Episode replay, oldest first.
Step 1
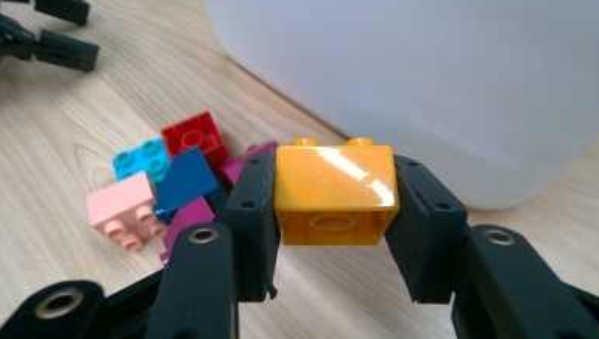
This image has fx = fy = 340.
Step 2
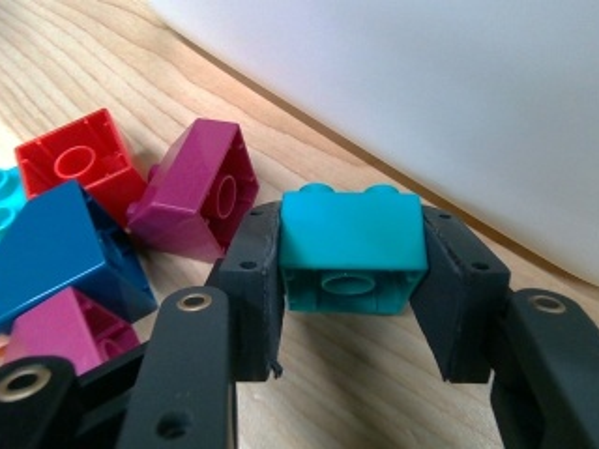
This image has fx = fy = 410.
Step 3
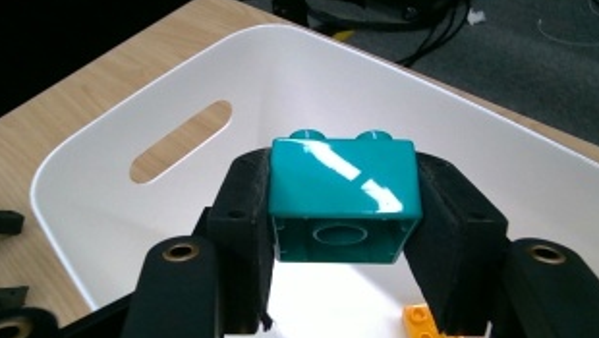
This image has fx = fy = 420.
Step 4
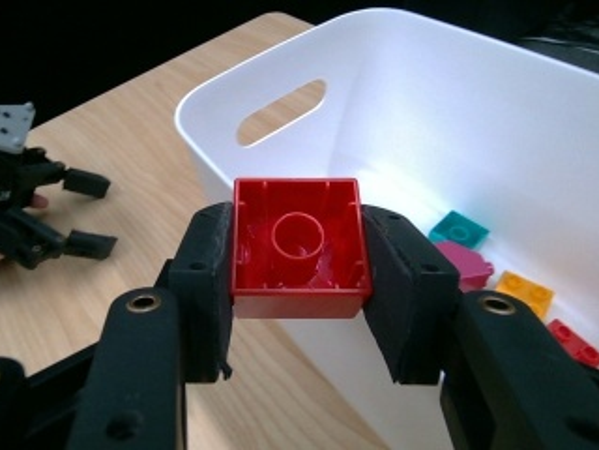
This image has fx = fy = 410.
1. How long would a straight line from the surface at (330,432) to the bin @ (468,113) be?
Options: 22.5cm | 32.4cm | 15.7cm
22.5cm
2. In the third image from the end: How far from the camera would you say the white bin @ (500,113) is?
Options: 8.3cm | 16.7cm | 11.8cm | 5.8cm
8.3cm
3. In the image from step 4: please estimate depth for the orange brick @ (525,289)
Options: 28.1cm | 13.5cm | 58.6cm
28.1cm
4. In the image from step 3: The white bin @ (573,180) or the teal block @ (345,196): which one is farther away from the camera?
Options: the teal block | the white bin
the white bin
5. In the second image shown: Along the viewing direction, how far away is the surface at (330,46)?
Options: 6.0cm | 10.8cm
10.8cm
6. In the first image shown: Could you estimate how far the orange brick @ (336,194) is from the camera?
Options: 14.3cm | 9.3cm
9.3cm
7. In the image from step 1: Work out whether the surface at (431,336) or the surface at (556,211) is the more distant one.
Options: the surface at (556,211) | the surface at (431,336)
the surface at (556,211)
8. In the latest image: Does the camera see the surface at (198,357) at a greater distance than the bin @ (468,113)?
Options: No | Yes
No
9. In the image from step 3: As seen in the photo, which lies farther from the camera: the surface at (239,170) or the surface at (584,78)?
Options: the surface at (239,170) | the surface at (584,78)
the surface at (584,78)
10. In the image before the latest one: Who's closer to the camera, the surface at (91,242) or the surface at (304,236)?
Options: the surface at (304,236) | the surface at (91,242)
the surface at (304,236)
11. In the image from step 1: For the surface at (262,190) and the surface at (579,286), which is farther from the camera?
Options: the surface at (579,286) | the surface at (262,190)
the surface at (579,286)
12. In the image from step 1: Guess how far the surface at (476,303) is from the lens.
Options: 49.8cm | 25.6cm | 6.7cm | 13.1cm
6.7cm
